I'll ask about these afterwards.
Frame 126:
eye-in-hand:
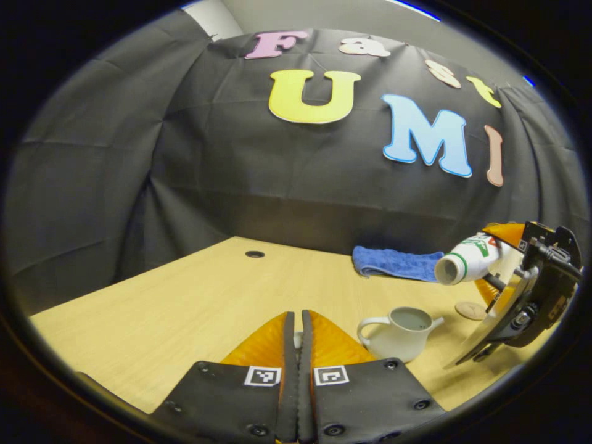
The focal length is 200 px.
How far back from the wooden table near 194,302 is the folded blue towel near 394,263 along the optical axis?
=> Roughly 261 millimeters
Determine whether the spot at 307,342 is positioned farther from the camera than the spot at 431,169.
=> No
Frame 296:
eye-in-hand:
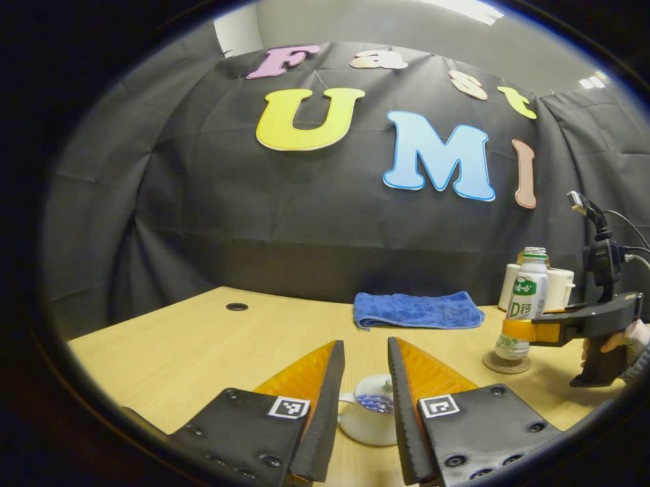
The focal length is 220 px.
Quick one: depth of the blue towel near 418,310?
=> Roughly 497 millimeters
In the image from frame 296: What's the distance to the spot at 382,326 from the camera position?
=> Roughly 470 millimeters
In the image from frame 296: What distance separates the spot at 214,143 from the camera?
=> Roughly 629 millimeters
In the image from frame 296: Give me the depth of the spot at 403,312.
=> Roughly 482 millimeters
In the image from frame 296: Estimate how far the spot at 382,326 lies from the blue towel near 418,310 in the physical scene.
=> Roughly 113 millimeters
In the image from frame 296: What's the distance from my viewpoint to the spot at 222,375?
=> Roughly 230 millimeters
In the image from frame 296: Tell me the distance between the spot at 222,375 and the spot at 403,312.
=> Roughly 432 millimeters
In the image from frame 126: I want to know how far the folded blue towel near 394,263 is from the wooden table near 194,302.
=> Roughly 546 millimeters
